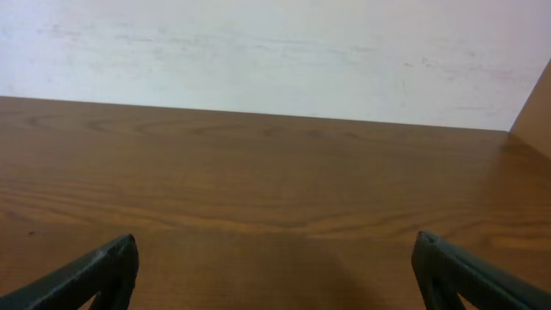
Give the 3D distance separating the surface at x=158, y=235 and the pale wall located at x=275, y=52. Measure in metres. roughly 0.406 metres
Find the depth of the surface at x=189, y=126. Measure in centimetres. roughly 54.2 centimetres
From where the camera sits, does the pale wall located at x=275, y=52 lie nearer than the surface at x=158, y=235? no
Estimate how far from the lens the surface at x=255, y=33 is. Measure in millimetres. roughly 538 millimetres
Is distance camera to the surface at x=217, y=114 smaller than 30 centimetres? no
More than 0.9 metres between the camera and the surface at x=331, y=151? no
